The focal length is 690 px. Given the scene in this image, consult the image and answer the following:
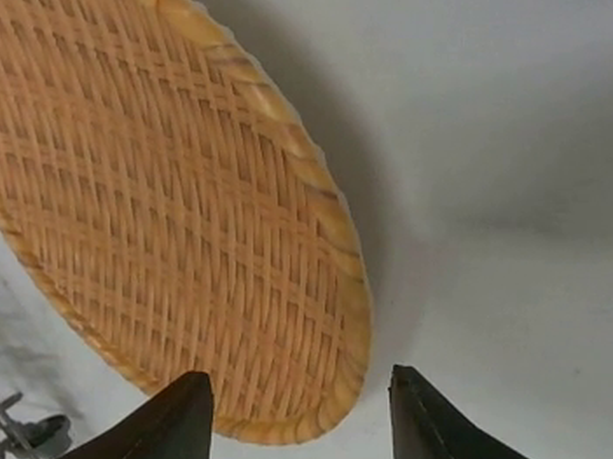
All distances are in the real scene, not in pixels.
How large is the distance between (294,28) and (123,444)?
0.114 m

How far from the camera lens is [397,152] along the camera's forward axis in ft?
0.578

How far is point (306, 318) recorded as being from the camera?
8.15 inches

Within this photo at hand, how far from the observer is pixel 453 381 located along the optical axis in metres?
0.206

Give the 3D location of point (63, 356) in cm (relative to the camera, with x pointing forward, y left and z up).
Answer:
(37.9, 13.4, -7.1)

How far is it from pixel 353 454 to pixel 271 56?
15.3cm

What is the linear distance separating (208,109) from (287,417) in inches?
4.31

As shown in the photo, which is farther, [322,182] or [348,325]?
[348,325]

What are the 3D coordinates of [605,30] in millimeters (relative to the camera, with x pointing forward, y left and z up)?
(133, -57, 38)

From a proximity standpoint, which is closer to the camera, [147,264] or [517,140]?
[517,140]

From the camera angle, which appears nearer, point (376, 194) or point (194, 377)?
point (194, 377)

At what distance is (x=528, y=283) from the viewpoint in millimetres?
172

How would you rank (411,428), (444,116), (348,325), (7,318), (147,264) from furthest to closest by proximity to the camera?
1. (7,318)
2. (147,264)
3. (348,325)
4. (444,116)
5. (411,428)

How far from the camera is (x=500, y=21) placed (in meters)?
0.144

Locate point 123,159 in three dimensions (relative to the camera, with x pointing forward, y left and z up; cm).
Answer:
(23.2, 6.0, 2.3)

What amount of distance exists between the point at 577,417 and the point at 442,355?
0.136 ft

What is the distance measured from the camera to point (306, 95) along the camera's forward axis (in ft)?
0.603

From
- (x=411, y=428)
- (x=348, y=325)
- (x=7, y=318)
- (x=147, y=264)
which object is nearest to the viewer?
(x=411, y=428)

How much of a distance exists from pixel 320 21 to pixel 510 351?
10.0 centimetres

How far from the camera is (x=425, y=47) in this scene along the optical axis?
15.7 cm

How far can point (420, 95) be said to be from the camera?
6.44 inches

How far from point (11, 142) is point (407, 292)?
0.154 metres

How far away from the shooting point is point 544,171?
0.507ft
